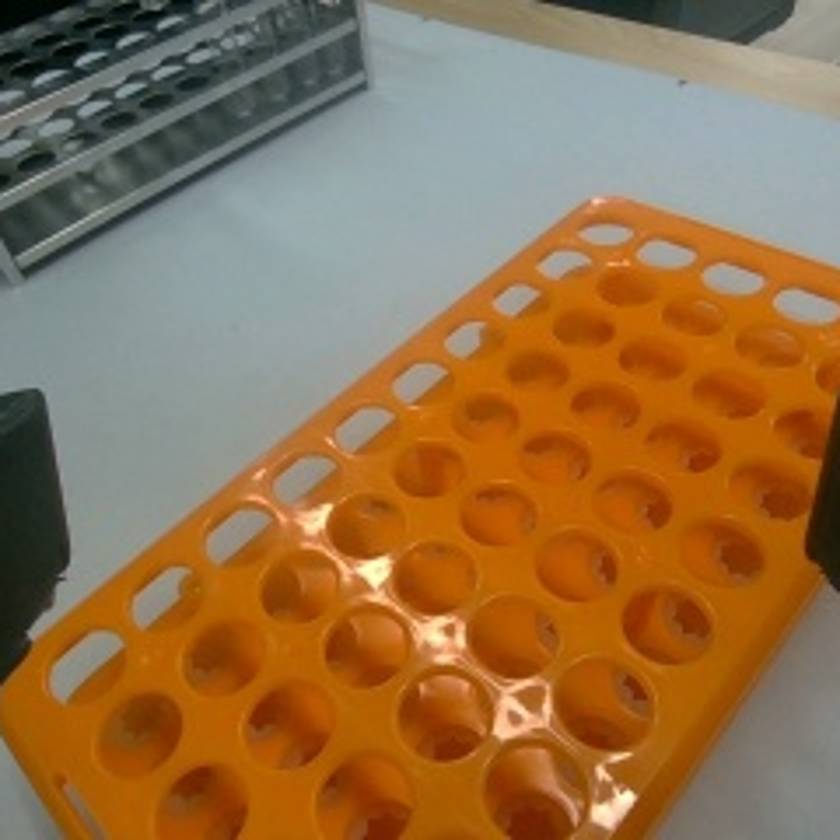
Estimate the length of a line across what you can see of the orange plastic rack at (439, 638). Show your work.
Actual span ~ 12.7 cm
Edges: (357, 382), (679, 787)
Span in pixels = sqrt((679 - 357)**2 + (787 - 382)**2) = 517 px
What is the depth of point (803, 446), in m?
0.187
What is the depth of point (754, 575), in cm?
16.8
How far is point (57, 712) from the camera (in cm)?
16.2
